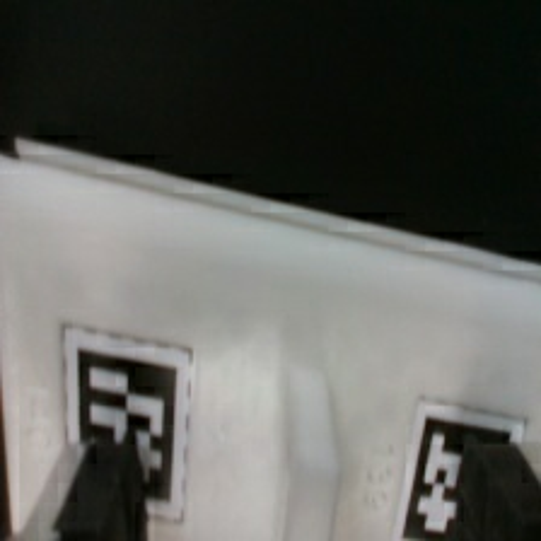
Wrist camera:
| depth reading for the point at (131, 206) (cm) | 7 |
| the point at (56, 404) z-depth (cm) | 8 |
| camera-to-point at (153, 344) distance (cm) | 8 |
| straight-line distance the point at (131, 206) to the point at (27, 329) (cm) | 3 |
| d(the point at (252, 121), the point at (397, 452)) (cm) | 5 |
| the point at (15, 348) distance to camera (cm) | 8 |
